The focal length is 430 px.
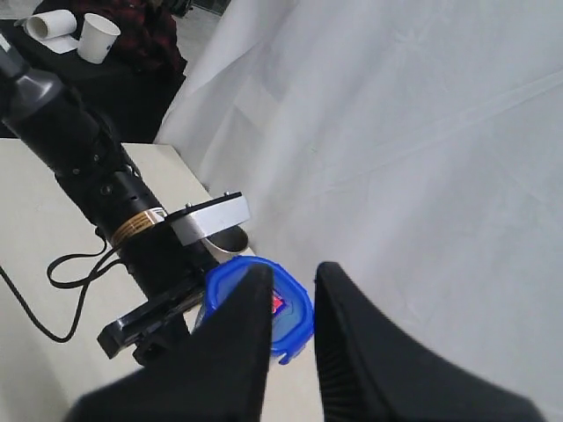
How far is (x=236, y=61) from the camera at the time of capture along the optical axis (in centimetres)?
93.4

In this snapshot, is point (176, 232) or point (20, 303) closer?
point (176, 232)

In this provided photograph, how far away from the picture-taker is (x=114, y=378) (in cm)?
56.9

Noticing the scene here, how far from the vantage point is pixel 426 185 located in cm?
70.3

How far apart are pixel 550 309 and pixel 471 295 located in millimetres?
101

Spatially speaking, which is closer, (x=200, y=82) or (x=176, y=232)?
(x=176, y=232)

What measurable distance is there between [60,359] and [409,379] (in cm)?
59.9

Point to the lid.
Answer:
(298, 324)

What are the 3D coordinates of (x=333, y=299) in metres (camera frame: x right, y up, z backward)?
(0.011, -0.023, -0.093)

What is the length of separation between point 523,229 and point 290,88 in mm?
474

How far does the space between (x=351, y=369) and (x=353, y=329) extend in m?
0.01

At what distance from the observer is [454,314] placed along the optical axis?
0.68 metres

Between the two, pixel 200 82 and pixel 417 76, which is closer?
pixel 417 76

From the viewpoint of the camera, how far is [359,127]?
2.521 ft

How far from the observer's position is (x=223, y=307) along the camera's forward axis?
0.295 ft

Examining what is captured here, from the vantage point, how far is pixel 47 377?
0.53 m

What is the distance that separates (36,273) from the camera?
0.62m

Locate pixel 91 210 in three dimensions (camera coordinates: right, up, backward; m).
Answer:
(-0.164, -0.015, -0.379)
